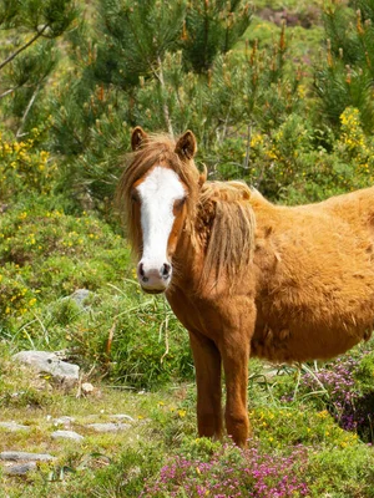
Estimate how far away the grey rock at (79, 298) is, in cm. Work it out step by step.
Opposite edges: (76, 305), (90, 290)
True size: about 19.4 cm
Size in pixels = sqrt((90 - 76)^2 + (305 - 290)^2) = 21 px
Focal length: about 1870 px
Distance from the camera = focal length * true size / size in pixels = 1870 * 19.4 / 21 = 1727.5 cm
